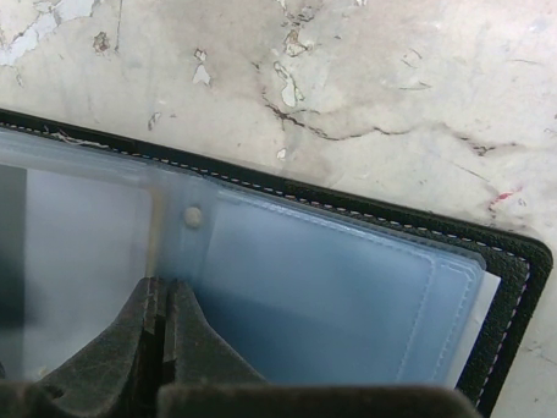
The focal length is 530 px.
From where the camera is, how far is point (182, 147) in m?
0.139

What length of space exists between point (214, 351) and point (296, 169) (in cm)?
5.6

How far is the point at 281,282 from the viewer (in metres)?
0.133

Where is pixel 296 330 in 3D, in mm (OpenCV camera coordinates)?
(4, 30, 133)

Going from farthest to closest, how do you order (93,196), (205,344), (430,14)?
(93,196), (430,14), (205,344)

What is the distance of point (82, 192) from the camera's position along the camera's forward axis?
0.138 meters

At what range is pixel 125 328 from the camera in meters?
0.100

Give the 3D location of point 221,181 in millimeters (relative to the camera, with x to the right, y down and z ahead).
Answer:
(-15, -7, 137)

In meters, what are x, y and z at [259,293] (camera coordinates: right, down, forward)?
(-0.005, 0.022, 0.135)

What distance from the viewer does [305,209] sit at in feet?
0.425

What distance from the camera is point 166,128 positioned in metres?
0.139

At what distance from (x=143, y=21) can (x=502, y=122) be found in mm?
87

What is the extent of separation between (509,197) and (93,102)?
10.6cm

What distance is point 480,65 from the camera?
0.116 meters

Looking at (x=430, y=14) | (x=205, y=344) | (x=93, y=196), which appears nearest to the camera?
(x=205, y=344)

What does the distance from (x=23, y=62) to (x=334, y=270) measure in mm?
106

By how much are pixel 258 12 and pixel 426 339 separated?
0.083 m

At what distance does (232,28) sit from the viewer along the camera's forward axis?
12.8 centimetres

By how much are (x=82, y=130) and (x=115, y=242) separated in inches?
1.35

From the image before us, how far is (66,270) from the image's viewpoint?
0.145 meters

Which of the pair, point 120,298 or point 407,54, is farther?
point 120,298

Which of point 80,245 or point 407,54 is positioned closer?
point 407,54

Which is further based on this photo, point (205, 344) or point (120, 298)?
point (120, 298)
